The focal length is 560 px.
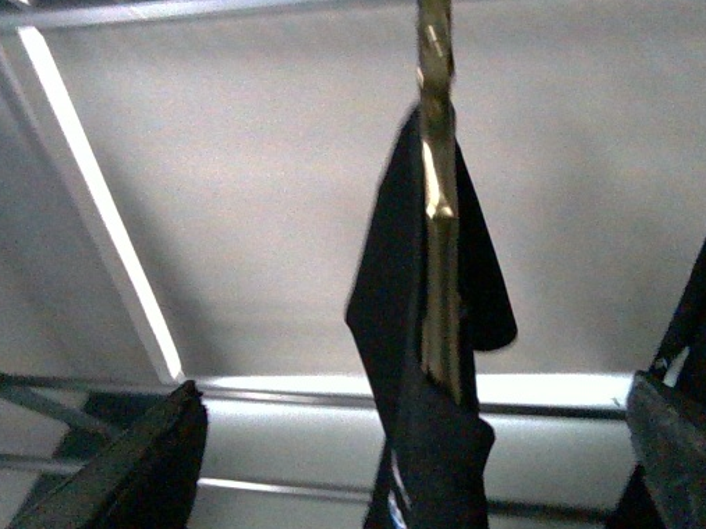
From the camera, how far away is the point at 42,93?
3.707 feet

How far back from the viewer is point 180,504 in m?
0.089

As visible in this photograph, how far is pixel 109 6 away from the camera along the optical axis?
29.3cm

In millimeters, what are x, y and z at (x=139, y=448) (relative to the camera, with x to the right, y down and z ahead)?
(-30, 26, 78)

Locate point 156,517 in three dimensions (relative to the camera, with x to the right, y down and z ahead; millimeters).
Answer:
(-29, 37, 81)

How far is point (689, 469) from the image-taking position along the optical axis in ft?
0.269

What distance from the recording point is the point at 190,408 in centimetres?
9.2

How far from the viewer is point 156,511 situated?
0.081 meters

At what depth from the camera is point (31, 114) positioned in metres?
1.158

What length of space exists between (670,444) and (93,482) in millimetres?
85

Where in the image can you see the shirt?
(426, 483)

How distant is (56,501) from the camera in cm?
6.9
